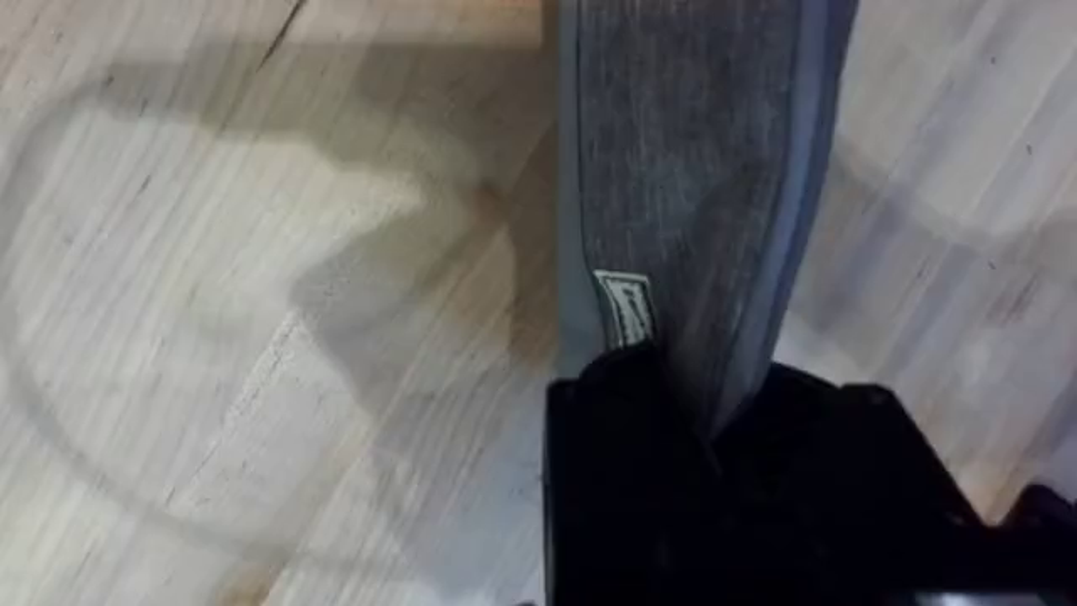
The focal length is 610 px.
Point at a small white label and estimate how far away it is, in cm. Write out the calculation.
Pixel: (626, 287)
Edges: (619, 273), (642, 341)
Size in the image = √((642 - 619)² + (341 - 273)²) = 72 px
True size ≈ 2.2 cm
Distance from the camera = focal length · true size / size in the image = 610 · 2.2 / 72 = 18.6 cm
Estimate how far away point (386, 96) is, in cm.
21.1
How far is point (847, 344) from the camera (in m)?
0.280
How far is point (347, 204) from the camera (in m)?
0.214
